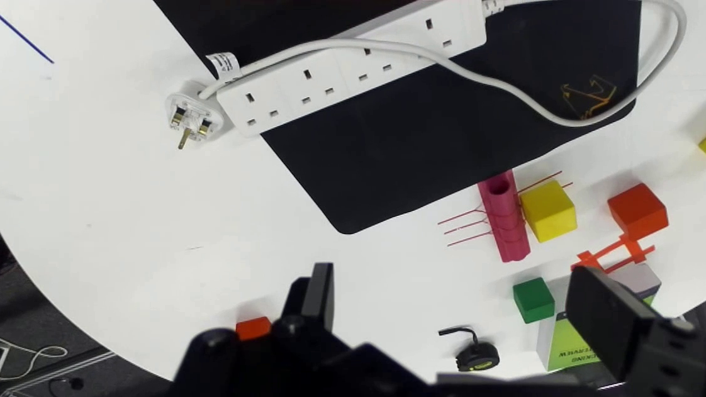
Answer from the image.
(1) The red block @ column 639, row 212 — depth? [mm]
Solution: Close to 563mm.
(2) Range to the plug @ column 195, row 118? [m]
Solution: 0.381m.
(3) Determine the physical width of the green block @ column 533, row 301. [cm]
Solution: About 5.8cm.
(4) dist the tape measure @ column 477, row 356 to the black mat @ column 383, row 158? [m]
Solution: It comes to 0.534m.
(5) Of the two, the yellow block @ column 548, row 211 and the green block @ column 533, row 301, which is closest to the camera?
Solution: The yellow block is closer to the camera.
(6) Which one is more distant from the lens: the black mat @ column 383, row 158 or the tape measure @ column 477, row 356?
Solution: That's the tape measure.
